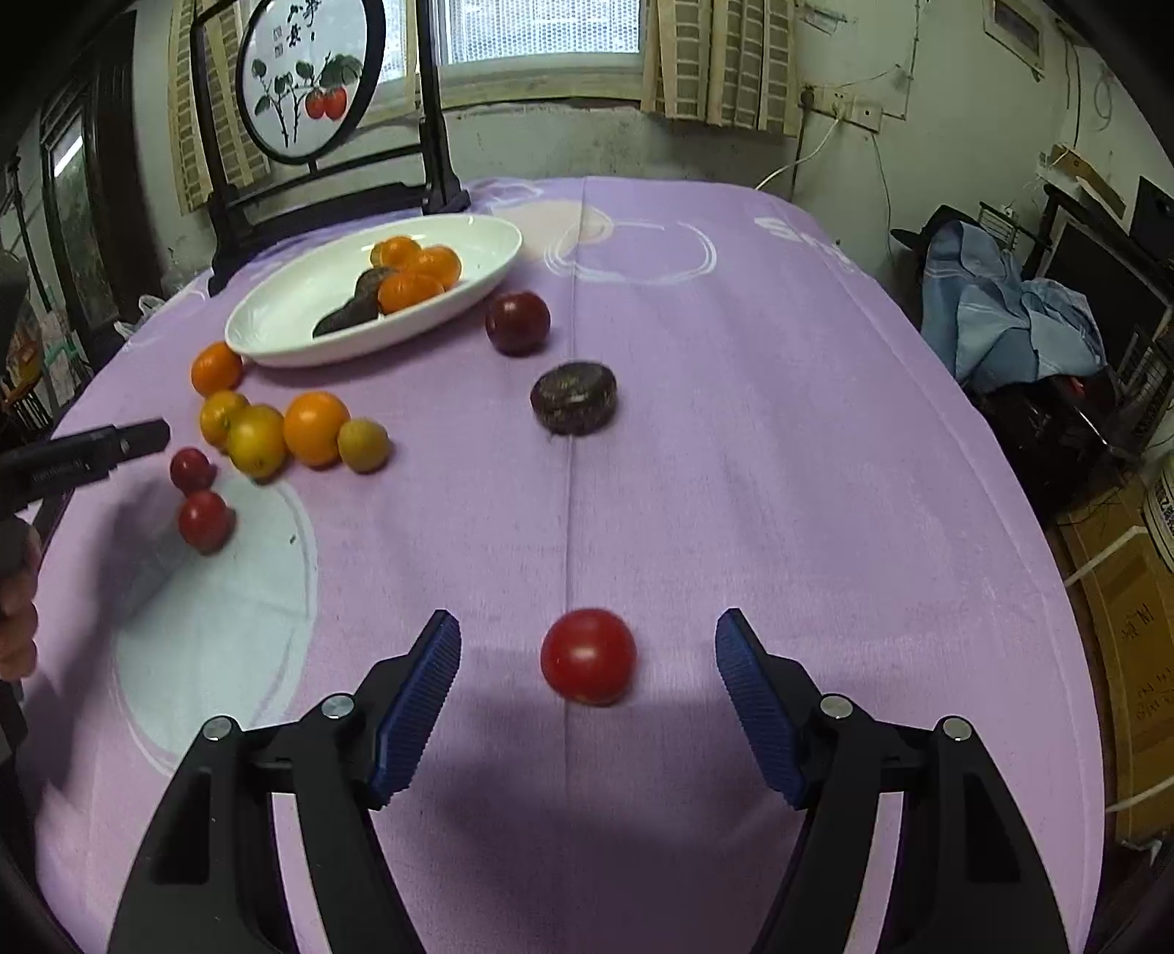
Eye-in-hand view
**Reading the photo as a north-up map, which of the dark brown fruit at column 519, row 316 or the red tomato at column 588, row 650 would you reach first when walking in from its southern edge?**
The red tomato.

**Which is safer from a crop that removes the top part of the photo, the red tomato at column 588, row 650 or the yellow fruit at column 365, row 445?**
The red tomato.

**If the red tomato at column 588, row 650 and the yellow fruit at column 365, row 445 swapped places, which way would the yellow fruit at column 365, row 445 have to move across the image, left or right?**
Right.

**Suppose the yellow fruit at column 365, row 445 is rotated so it points at the red tomato at column 588, row 650. Does it then point right or left in the camera's view?**
Right.

